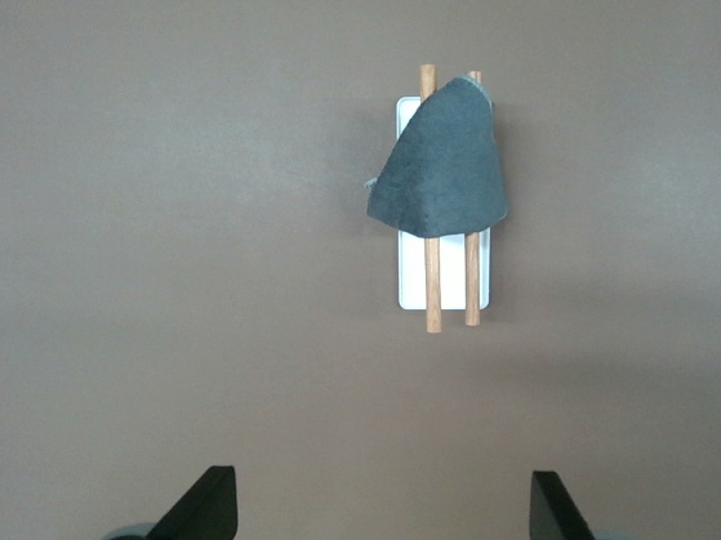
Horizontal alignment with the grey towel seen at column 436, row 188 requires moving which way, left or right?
Right, as far as I can tell.

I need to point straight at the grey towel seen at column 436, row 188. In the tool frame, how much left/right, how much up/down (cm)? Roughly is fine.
It's 3 cm to the right and 14 cm up in the gripper's frame.

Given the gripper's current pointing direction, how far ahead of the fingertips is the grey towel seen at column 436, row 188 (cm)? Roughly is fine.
About 29 cm along the axis.

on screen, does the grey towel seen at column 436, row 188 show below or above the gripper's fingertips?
The grey towel seen at column 436, row 188 appears above the gripper's fingertips in the picture.

